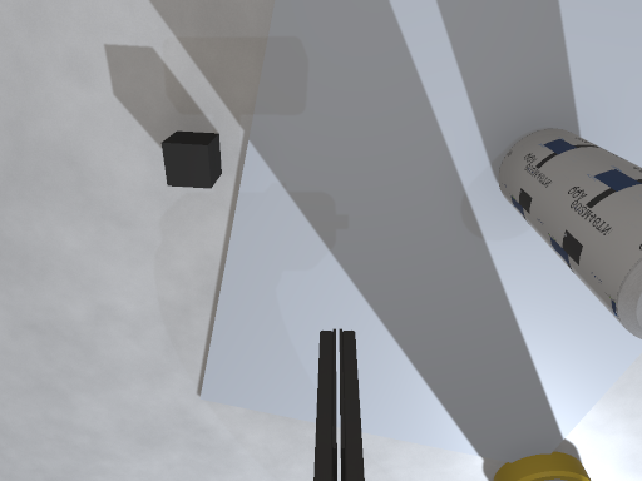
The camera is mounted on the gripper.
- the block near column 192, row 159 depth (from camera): 23.9 centimeters
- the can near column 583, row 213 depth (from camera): 17.5 centimeters
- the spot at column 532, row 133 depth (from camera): 24.5 centimeters
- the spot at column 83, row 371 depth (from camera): 36.6 centimeters
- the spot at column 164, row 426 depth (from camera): 40.0 centimeters
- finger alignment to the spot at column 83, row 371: 22.1 centimeters left and 20.9 centimeters down
